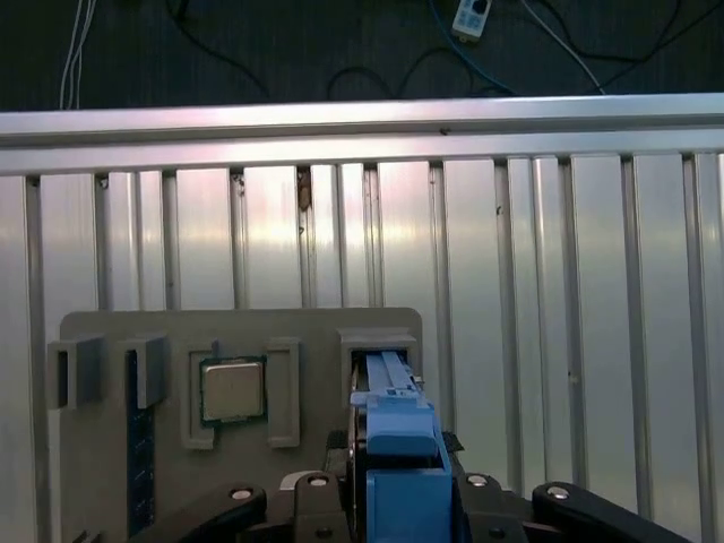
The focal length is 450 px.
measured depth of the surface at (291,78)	1121 millimetres.
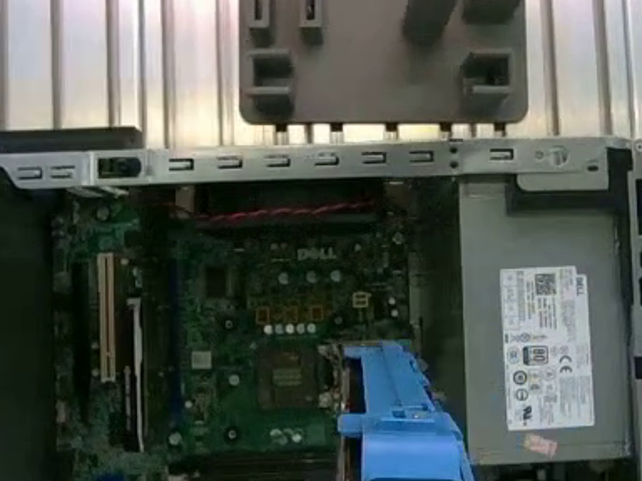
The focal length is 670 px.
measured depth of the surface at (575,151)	307 millimetres.
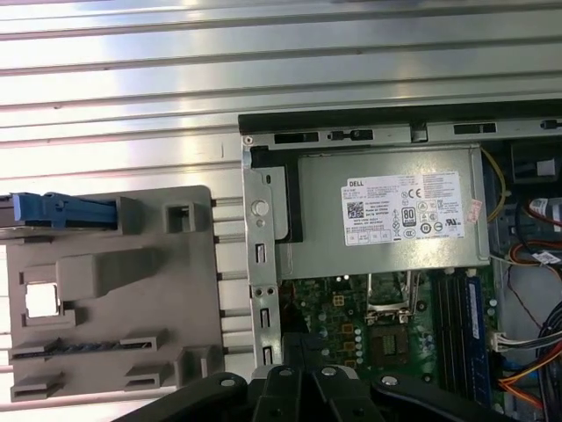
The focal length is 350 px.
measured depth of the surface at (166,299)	367 millimetres.
